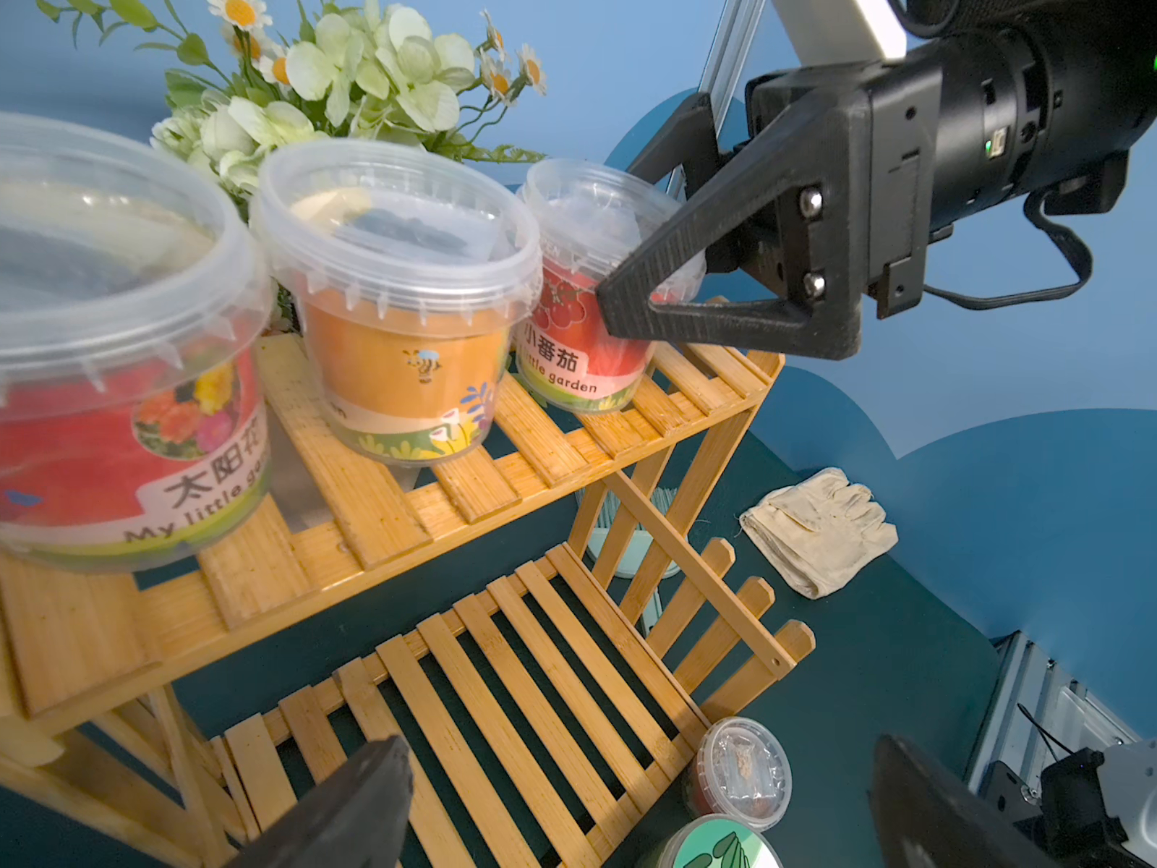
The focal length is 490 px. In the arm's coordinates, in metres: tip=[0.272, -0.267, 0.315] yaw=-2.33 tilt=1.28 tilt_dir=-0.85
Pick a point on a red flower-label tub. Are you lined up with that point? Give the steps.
Red flower-label tub: at (97, 435)
Where the gripper would land if lowered vertically: below the image
Error right in the image: about -0.106 m
Error up in the image: about 0.033 m
Image right, in the arm's axes = (cos(yaw), sin(yaw)) = (cos(-2.33), sin(-2.33)) = (-0.688, -0.725)
Image up, in the arm's axes = (-sin(yaw), cos(yaw)) = (0.725, -0.688)
Move = error right * image right + error up * image up = -0.106 * (-0.688, -0.725) + 0.033 * (0.725, -0.688) = (0.097, 0.054) m
Goal = tip + move = (0.272, -0.267) + (0.097, 0.054) = (0.369, -0.213) m
Length of the move = sqrt(0.097^2 + 0.054^2) = 0.111 m
Lined up (within 0.02 m)? 0.111 >= 0.02, so no
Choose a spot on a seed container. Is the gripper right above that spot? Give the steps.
Seed container: at (570, 361)
Where the gripper would land if lowered vertically: below the image
Error right in the image: about -0.026 m
Error up in the image: about 0.123 m
Image right, in the arm's axes = (cos(yaw), sin(yaw)) = (cos(-2.33), sin(-2.33)) = (-0.688, -0.725)
Image up, in the arm's axes = (-sin(yaw), cos(yaw)) = (0.725, -0.688)
Move = error right * image right + error up * image up = -0.026 * (-0.688, -0.725) + 0.123 * (0.725, -0.688) = (0.107, -0.066) m
Goal = tip + move = (0.272, -0.267) + (0.107, -0.066) = (0.379, -0.333) m
Length of the move = sqrt(0.107^2 + (-0.066)^2) = 0.126 m
Lined up (within 0.02 m)? 0.126 >= 0.02, so no
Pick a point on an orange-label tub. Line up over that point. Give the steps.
Orange-label tub: at (405, 361)
Where the gripper would land if lowered vertically: below the image
Error right in the image: about -0.068 m
Error up in the image: about 0.076 m
Image right, in the arm's axes = (cos(yaw), sin(yaw)) = (cos(-2.33), sin(-2.33)) = (-0.688, -0.725)
Image up, in the arm's axes = (-sin(yaw), cos(yaw)) = (0.725, -0.688)
Move = error right * image right + error up * image up = -0.068 * (-0.688, -0.725) + 0.076 * (0.725, -0.688) = (0.102, -0.003) m
Goal = tip + move = (0.272, -0.267) + (0.102, -0.003) = (0.374, -0.270) m
Length of the move = sqrt(0.102^2 + (-0.003)^2) = 0.102 m
Lined up to begin with (within 0.02 m)? 0.102 >= 0.02, so no
